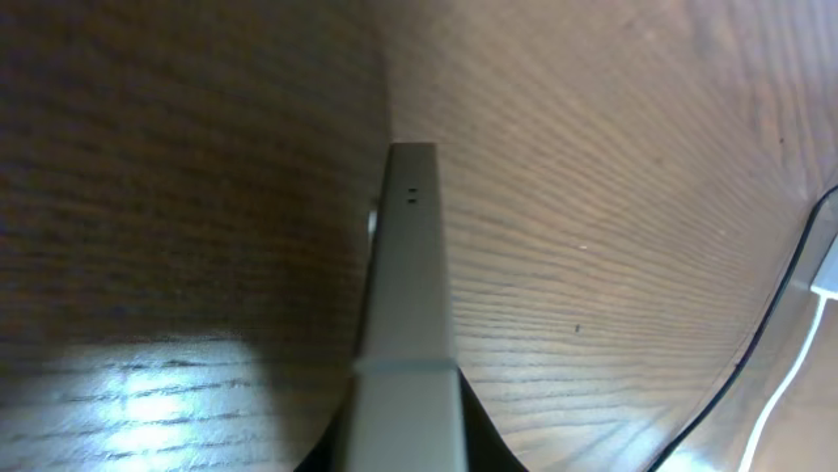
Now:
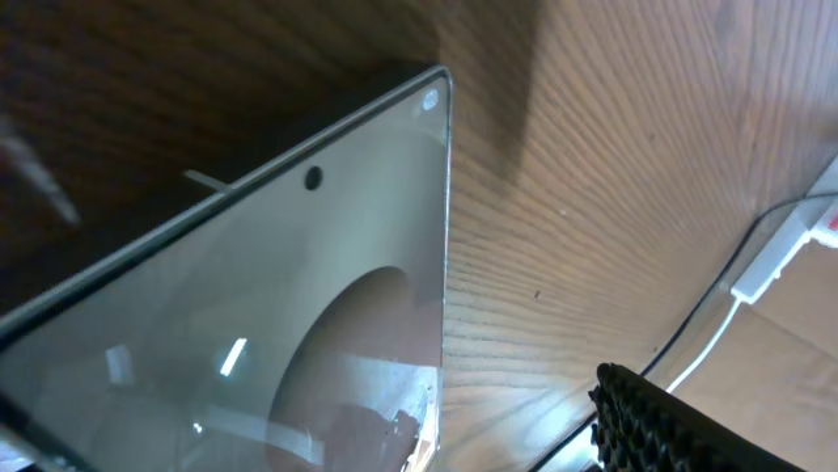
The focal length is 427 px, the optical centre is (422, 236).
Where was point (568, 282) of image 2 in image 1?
[609, 311]
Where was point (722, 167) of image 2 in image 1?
[749, 168]
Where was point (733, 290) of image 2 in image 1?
[814, 287]
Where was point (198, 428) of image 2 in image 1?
moved
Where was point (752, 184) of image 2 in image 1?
[794, 176]
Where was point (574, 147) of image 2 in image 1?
[578, 187]
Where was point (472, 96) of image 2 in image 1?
[466, 168]
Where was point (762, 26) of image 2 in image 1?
[747, 36]
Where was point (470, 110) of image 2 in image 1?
[468, 180]
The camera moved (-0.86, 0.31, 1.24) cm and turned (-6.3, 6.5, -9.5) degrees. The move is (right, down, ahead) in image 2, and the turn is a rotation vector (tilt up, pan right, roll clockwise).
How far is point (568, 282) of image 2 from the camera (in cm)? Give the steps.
Match in image 1: (609, 311)
Lens distortion: small
Corrected for the turn = (609, 311) rotated by (6.3, -6.5, 9.5) degrees = (541, 286)
Shift in x = 541 − 568 = -27 px
Pixels from centre = 541 − 422 = 119 px
Depth = (focal length × move right − pixels from centre × move ahead) / shift = (427 × (-0.86) − 119 × 1.24) / (-27) = (-367.22 − 147.56) / (-27) = -514.78 / (-27) = 19.1 cm
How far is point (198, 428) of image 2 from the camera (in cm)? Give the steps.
Match in image 1: it moved, so can't triangulate
Depth by eye ≈ 6.9 cm
